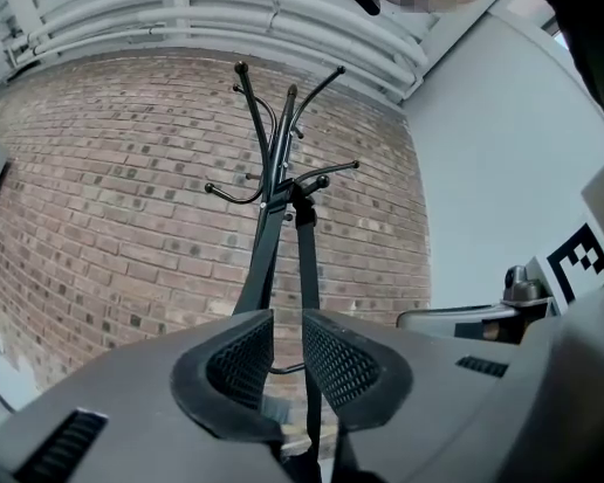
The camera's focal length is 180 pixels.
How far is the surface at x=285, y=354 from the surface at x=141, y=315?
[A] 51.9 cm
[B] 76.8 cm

A

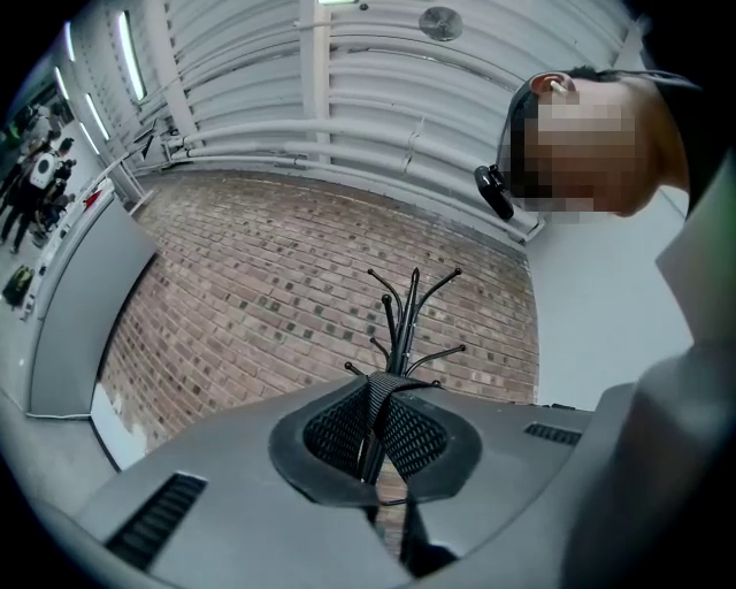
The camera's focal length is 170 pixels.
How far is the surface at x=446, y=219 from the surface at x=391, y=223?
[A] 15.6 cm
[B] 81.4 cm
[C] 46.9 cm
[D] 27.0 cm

C

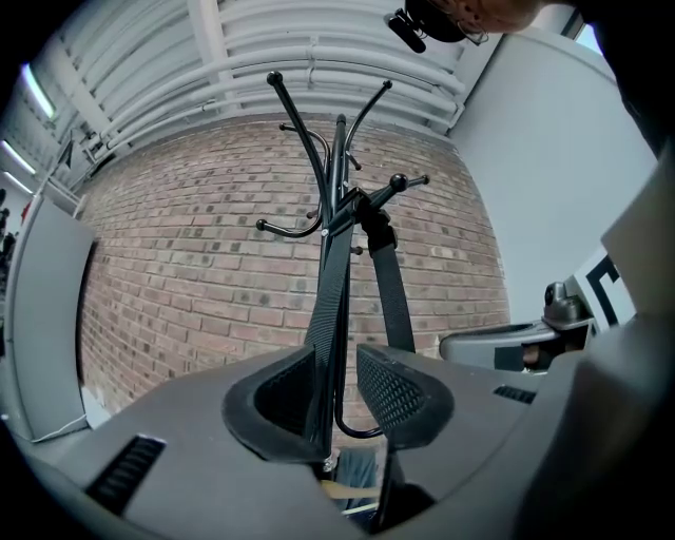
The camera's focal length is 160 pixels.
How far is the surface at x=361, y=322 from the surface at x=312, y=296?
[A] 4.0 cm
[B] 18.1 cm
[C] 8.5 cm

B

